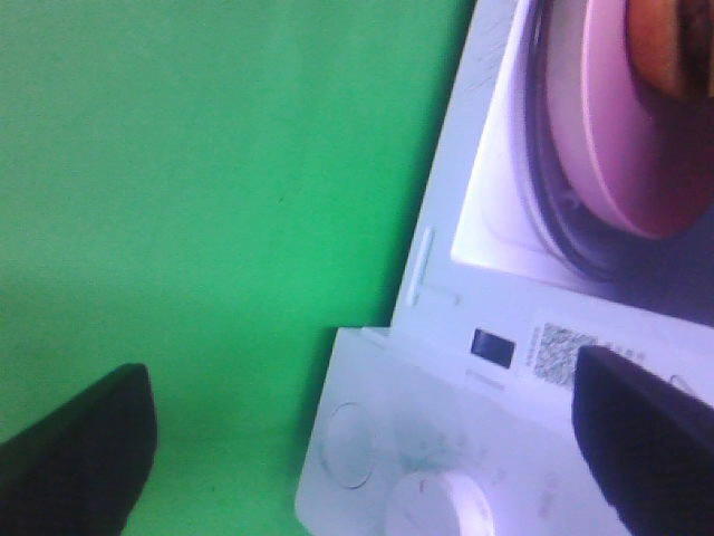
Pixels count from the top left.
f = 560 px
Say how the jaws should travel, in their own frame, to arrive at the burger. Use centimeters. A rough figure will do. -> 16 cm to the right, then 7 cm up, then 20 cm forward
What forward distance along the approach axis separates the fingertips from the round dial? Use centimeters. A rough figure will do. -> 4 cm
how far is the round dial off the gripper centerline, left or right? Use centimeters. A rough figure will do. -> 3 cm to the right
